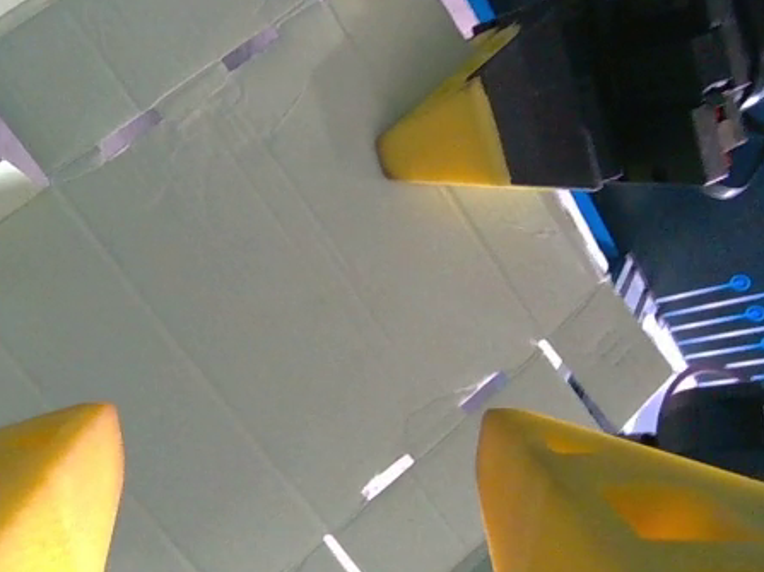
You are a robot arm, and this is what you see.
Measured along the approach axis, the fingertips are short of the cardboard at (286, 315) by 10.0 cm.
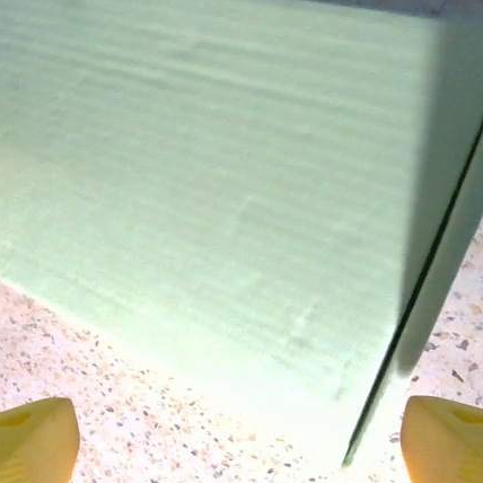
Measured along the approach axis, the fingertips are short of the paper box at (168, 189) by 3.9 cm.
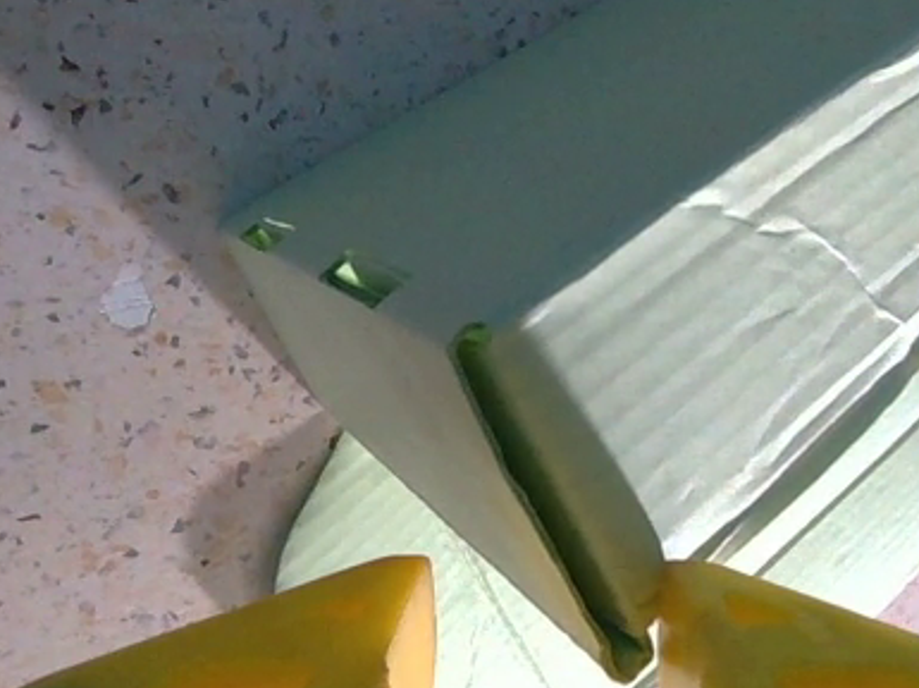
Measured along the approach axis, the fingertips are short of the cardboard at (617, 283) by 1.0 cm.
